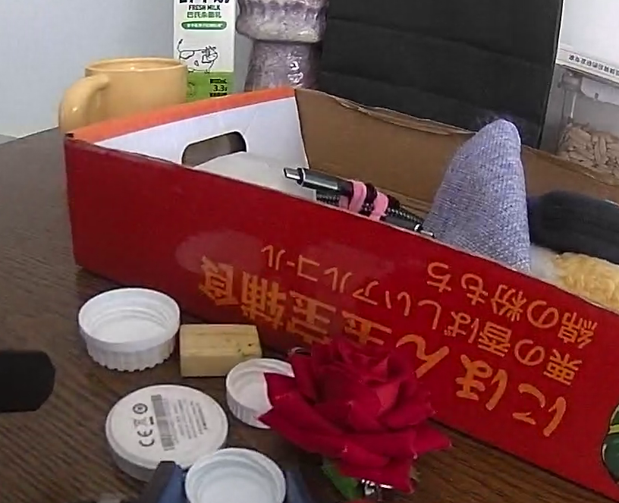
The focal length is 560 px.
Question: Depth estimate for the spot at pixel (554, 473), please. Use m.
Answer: From where the picture was taken, the spot at pixel (554, 473) is about 0.183 m away.

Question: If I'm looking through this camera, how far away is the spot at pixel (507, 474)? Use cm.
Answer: The distance between the lens and the spot at pixel (507, 474) is 18.3 cm.

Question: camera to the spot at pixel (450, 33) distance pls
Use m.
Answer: The distance between the lens and the spot at pixel (450, 33) is 0.554 m.

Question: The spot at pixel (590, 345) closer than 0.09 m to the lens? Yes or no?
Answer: No.

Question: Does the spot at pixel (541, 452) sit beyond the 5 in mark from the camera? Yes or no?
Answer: Yes.

